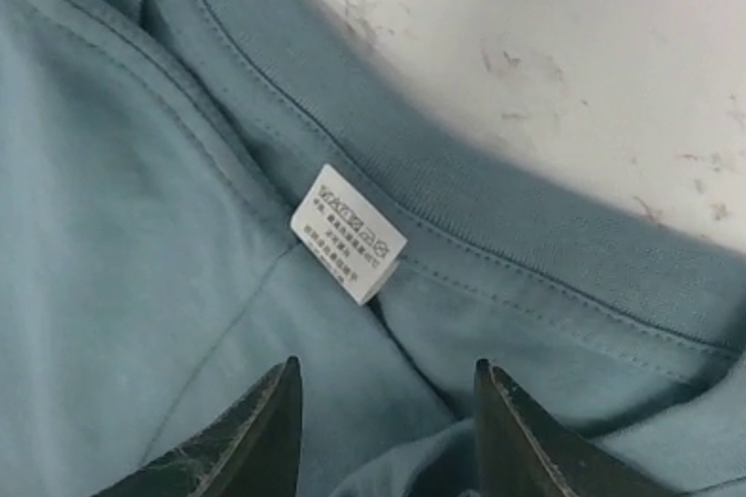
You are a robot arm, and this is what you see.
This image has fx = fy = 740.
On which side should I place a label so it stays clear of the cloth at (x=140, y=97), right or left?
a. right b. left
a
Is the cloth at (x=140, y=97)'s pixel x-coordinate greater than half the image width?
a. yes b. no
b
